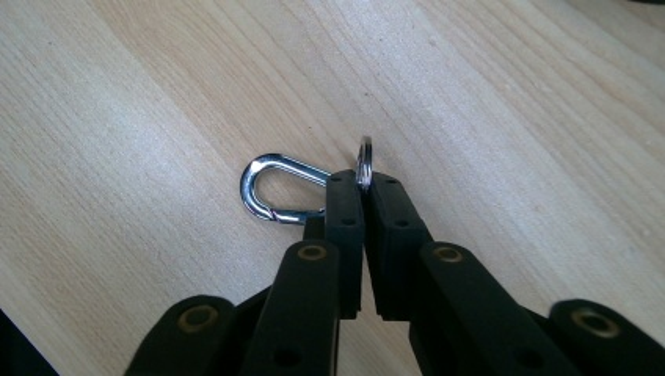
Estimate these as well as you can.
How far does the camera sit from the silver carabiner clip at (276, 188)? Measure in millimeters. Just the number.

121

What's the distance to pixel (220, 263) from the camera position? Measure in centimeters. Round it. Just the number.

12

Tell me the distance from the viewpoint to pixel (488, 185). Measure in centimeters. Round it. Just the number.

12

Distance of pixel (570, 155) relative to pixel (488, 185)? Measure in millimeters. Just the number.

33

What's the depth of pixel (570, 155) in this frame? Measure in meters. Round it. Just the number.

0.13

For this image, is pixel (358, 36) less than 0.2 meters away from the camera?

yes

